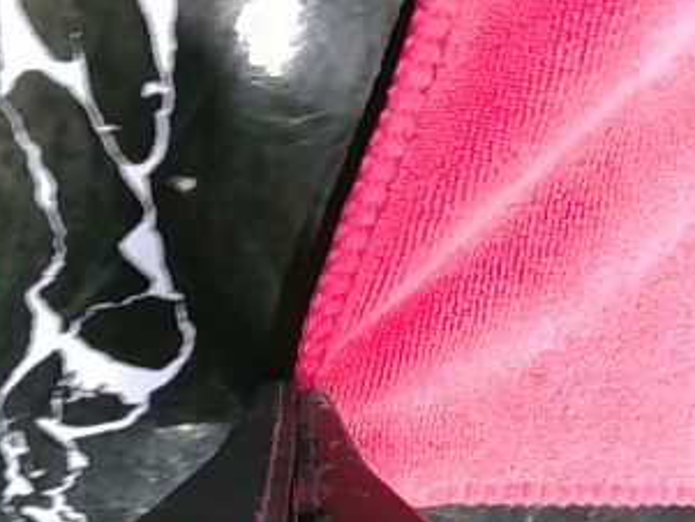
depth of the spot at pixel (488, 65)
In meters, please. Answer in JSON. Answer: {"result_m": 0.138}
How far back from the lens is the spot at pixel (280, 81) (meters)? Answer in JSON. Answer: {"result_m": 0.133}
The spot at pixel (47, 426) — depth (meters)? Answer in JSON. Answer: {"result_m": 0.143}
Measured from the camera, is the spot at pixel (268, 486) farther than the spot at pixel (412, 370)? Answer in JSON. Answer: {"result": false}
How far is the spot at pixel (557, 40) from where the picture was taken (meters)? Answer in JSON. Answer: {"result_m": 0.138}
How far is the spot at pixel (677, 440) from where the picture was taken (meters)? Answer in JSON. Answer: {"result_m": 0.173}
